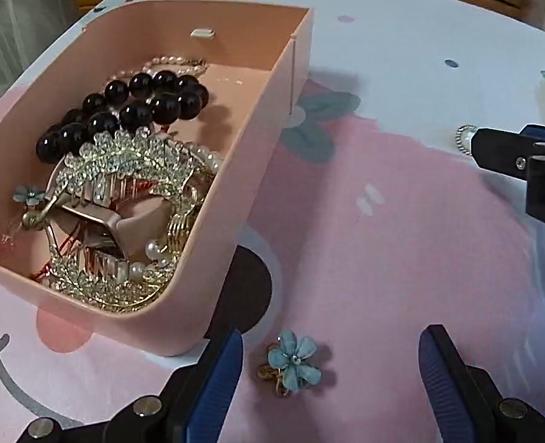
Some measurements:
Operator: What is the depth value of the surface at 444,19 in cm? Digits only.
Robot: 28.1
Operator: For this image, determine the depth of the surface at 74,68. In cm, please. Digits only.
Robot: 19.0
Operator: Which is the more faraway one, the surface at 496,247 or the surface at 171,406?
Robot: surface at 496,247
Operator: Could you figure out which of the surface at 413,81 and the surface at 323,260 is farther away?
Robot: surface at 413,81
